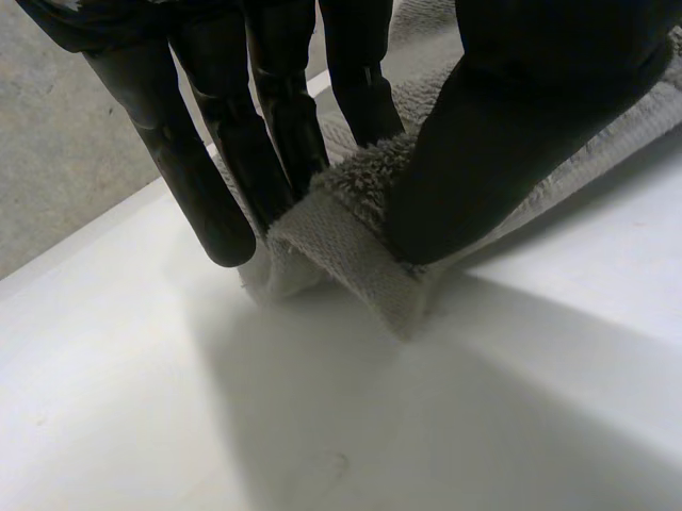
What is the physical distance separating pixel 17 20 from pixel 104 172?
0.183 m

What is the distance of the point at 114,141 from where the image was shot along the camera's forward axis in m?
0.547

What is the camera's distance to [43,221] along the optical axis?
1.739 feet

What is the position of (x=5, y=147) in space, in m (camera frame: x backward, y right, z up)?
(-0.494, -0.401, 0.133)

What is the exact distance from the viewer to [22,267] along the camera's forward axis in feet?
1.703

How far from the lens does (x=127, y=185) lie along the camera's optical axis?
56.7cm

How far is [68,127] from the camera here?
519 millimetres

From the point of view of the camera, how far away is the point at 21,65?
48.3 cm

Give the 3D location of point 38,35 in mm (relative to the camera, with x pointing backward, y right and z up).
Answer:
(-483, -353, 261)

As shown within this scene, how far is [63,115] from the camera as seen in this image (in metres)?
0.514

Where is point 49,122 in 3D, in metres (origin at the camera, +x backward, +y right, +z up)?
(-0.509, -0.359, 0.167)

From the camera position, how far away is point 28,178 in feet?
1.679

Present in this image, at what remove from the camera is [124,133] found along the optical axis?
55.1 centimetres
